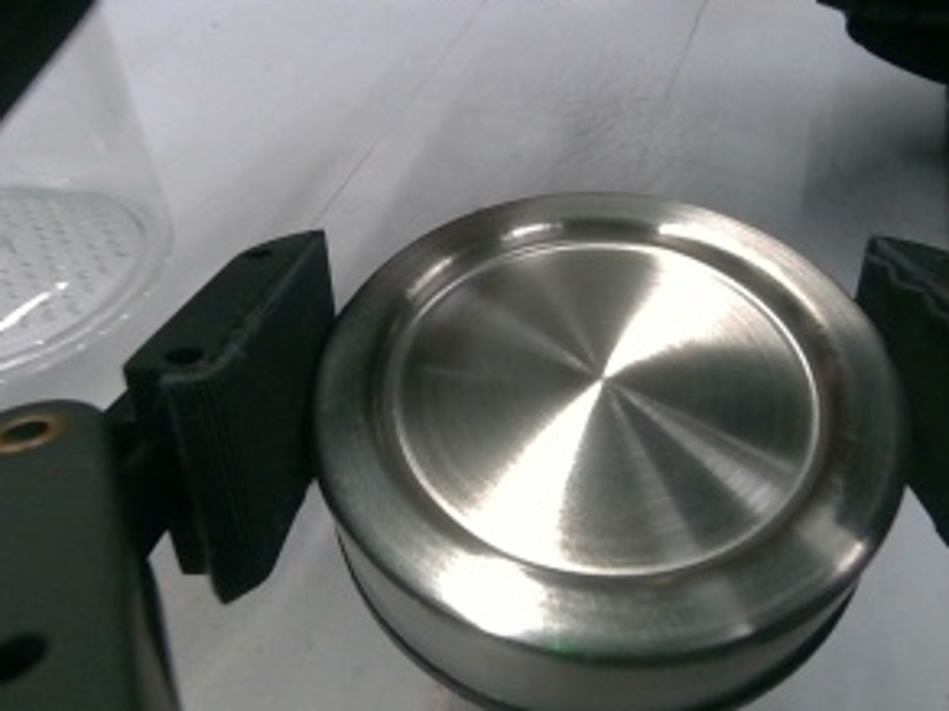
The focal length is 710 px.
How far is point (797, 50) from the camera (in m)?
0.301
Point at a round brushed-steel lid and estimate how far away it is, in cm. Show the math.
Pixel: (609, 400)
Edge pixels: (323, 457), (898, 457)
Size in pixels = 898 − 323 = 575 px
True size ≈ 6.6 cm
Depth = focal length × true size ÷ size in pixels = 710 × 6.6 ÷ 575 = 8.1 cm
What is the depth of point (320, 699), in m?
0.146
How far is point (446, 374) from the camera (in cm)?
8.9
